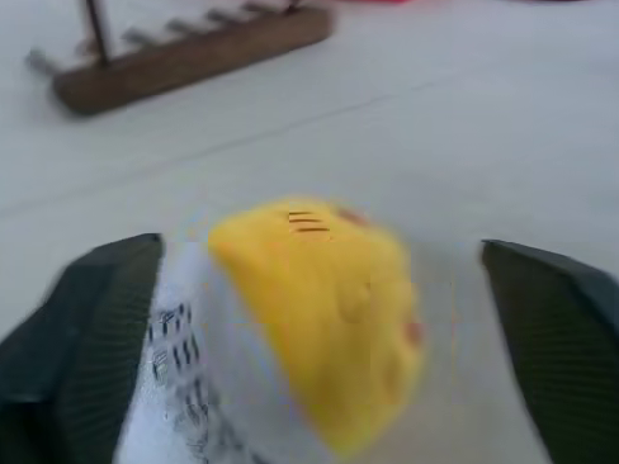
How far does point (117, 88) lie from the point of view of this shot, in millimeters? Leave out the unit.
299
How far is point (340, 339) from me, looking through this camera, in millimeters? Leave out the unit.
120
Which is further off, point (272, 415) or point (335, 252)?
point (335, 252)
I'm wondering how far point (335, 252) is from point (113, 259). Answer in millimeters. Leave out the unit.
66
I'd like the distance from the camera to point (113, 259). Answer in millimeters. Leave out the unit.
80
